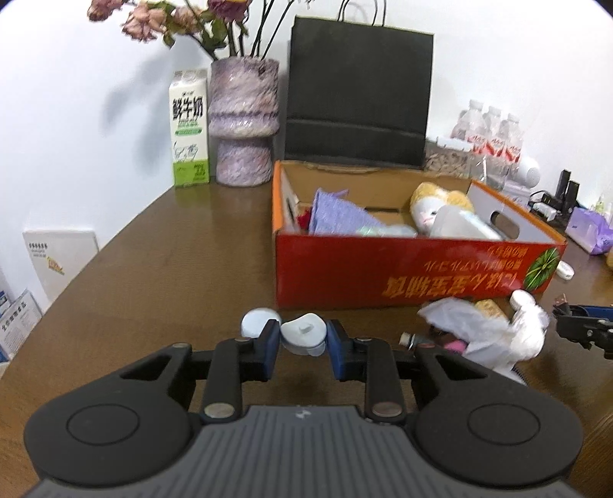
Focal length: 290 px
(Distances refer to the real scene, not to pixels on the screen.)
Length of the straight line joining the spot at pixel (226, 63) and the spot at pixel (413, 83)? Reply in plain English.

My estimate is 0.325 meters.

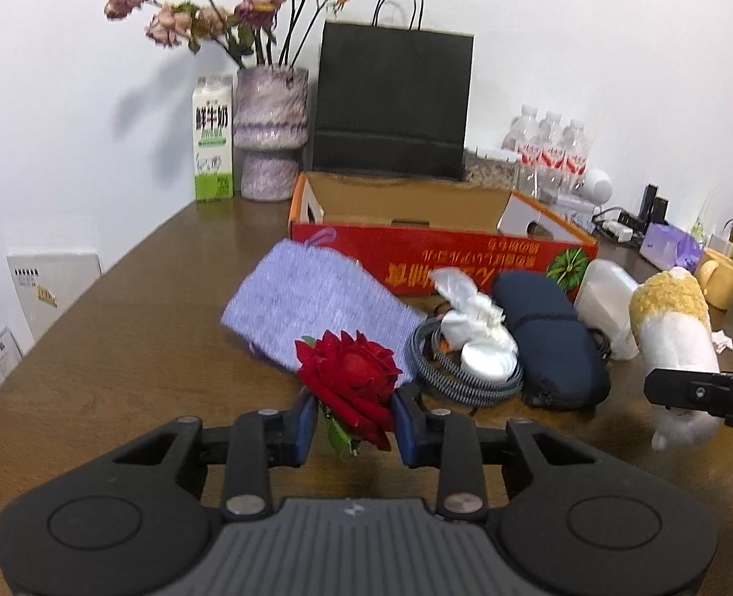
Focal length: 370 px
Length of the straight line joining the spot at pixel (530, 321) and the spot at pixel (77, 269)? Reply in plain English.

My estimate is 1.048 meters.

